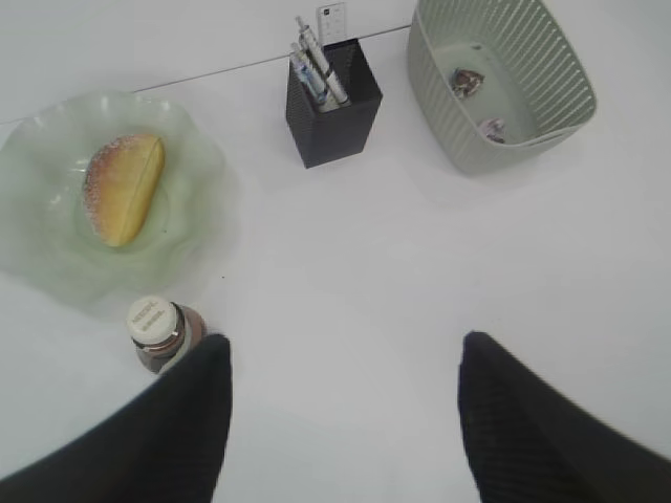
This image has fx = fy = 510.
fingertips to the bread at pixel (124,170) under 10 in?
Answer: no
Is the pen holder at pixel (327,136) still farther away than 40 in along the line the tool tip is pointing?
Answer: no
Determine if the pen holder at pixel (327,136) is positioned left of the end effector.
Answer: yes
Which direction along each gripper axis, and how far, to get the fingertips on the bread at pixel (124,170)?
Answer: left: 8.0 in / down: 1.8 in / forward: 14.8 in
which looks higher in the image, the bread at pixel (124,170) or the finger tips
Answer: the bread at pixel (124,170)
